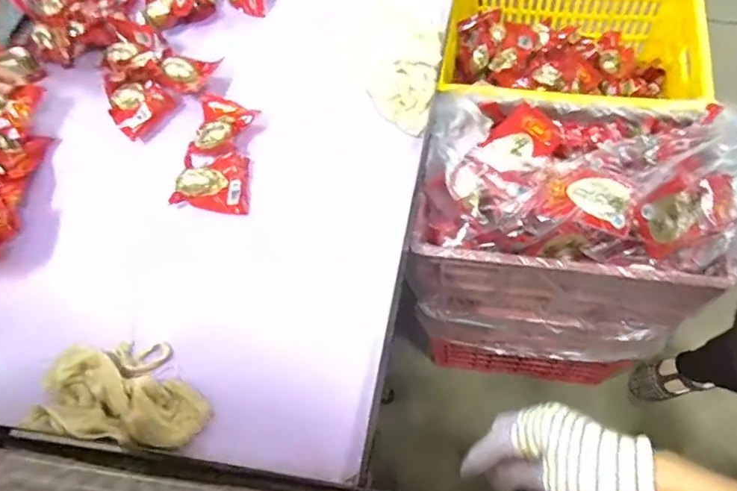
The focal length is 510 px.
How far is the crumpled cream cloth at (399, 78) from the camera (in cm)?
84.4
